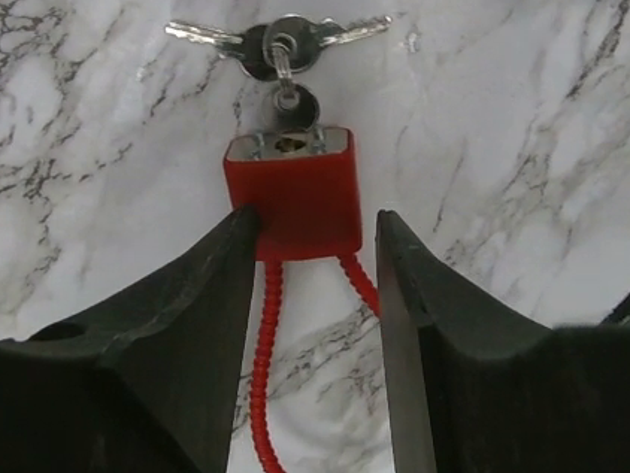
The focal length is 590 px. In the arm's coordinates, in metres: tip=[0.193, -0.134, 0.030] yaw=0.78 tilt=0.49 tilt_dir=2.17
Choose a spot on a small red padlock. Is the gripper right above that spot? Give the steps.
Small red padlock: at (296, 176)
Going straight down, the gripper lands at: (315, 218)
Error right in the image ≈ -0.004 m
Error up in the image ≈ 0.011 m
Image right, in the arm's axes = (cos(yaw), sin(yaw)) = (cos(0.78), sin(0.78)) = (0.711, 0.703)
Image up, in the arm's axes = (-sin(yaw), cos(yaw)) = (-0.703, 0.711)
Move = error right · image right + error up · image up = -0.004 · (0.711, 0.703) + 0.011 · (-0.703, 0.711) = (-0.011, 0.005) m
New position = tip + move = (0.193, -0.134) + (-0.011, 0.005) = (0.182, -0.129) m
Length of the move = √((-0.011)² + 0.005²) = 0.012 m
Lined up (within 0.02 m)? 0.012 < 0.02, so yes
